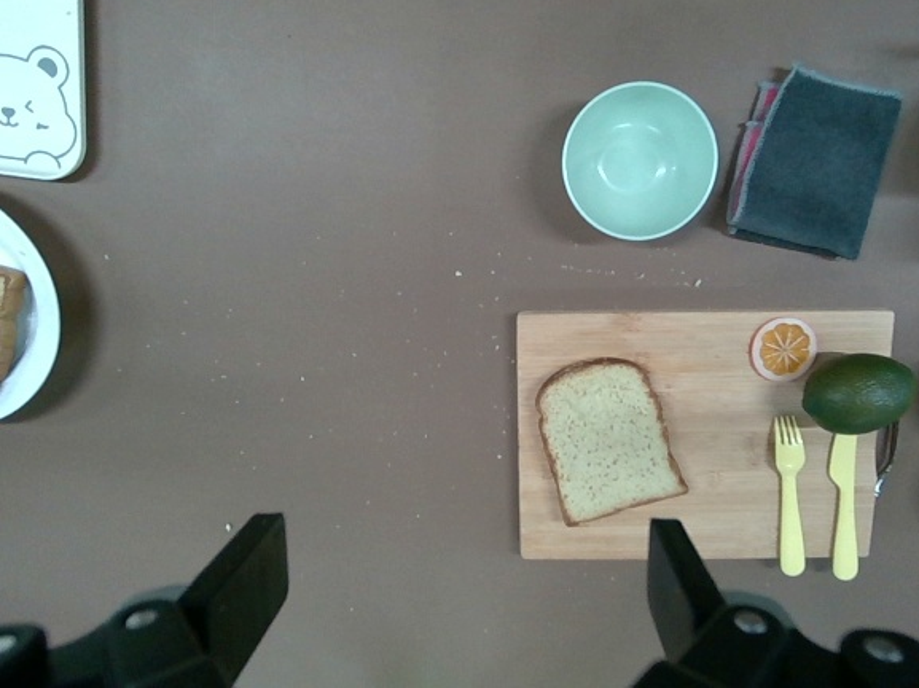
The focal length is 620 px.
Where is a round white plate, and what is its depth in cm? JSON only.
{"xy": [37, 346], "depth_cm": 54.1}
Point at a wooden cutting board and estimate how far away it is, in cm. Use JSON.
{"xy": [720, 408], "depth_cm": 55.1}
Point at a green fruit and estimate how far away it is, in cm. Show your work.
Position in the image: (857, 392)
Edge pixels: (860, 354), (860, 432)
Apparent size = 432 - 354 = 78 px
Actual size ~ 6.3 cm
Distance = focal length * actual size / apparent size = 620 * 6.3 / 78 = 50.1 cm
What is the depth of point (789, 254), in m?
0.537
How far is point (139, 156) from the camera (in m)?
0.537
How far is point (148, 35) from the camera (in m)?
0.519
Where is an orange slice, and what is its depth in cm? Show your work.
Position in the image: (784, 346)
Edge pixels: (750, 348), (816, 348)
Apparent size = 816 - 750 = 66 px
Actual size ~ 5.7 cm
Distance = focal length * actual size / apparent size = 620 * 5.7 / 66 = 53.5 cm
